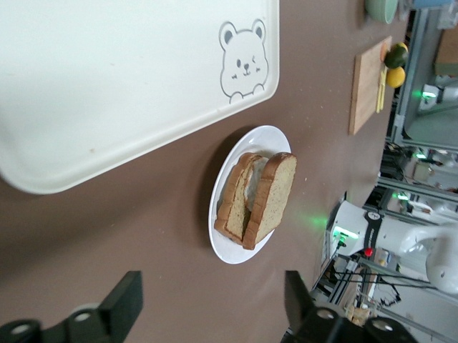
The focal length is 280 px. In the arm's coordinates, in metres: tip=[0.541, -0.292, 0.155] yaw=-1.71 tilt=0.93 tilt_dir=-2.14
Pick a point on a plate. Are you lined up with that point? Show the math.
Plate: at (236, 250)
Going straight down, the gripper lands at: (89, 200)
Offset right in the image ≈ 0.191 m
Offset up in the image ≈ -0.171 m
Image right, in the arm's axes = (cos(yaw), sin(yaw)) = (cos(-1.71), sin(-1.71)) = (-0.139, -0.990)
Image up, in the arm's axes = (-sin(yaw), cos(yaw)) = (0.990, -0.139)
Move = offset right * image right + offset up * image up = 0.191 * (-0.139, -0.990) + (-0.171) * (0.990, -0.139) = (-0.196, -0.165) m
Goal = tip + move = (0.541, -0.292) + (-0.196, -0.165) = (0.345, -0.457) m
Length of the move = sqrt((-0.196)^2 + (-0.165)^2) = 0.256 m
Lined up (within 0.02 m)? 0.256 >= 0.02, so no
